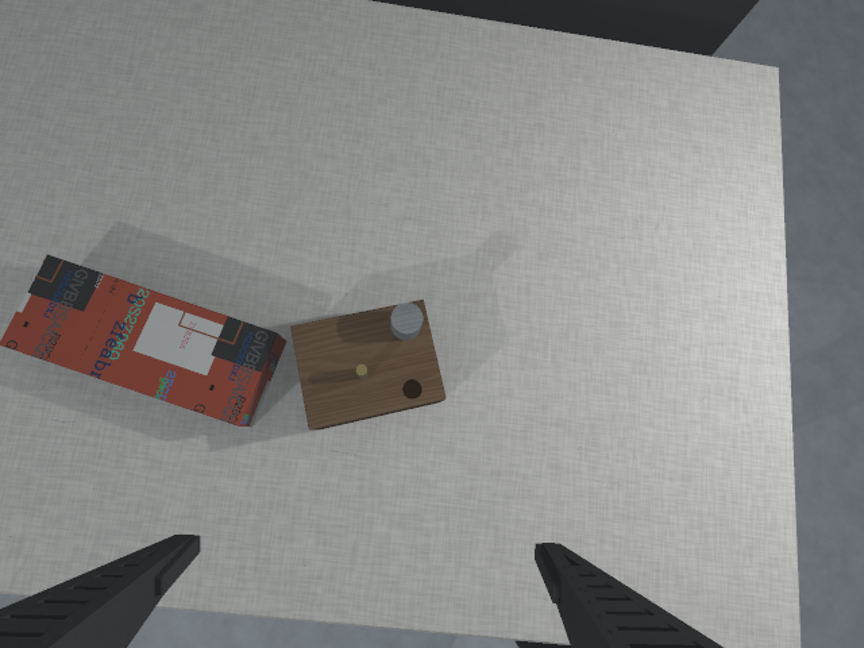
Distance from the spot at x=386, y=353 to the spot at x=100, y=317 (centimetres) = 23
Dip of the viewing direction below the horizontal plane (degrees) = 77
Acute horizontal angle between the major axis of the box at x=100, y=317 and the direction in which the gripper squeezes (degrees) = 17
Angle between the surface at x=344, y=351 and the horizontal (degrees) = 0
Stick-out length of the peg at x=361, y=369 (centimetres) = 2
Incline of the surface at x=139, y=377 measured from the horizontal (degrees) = 0
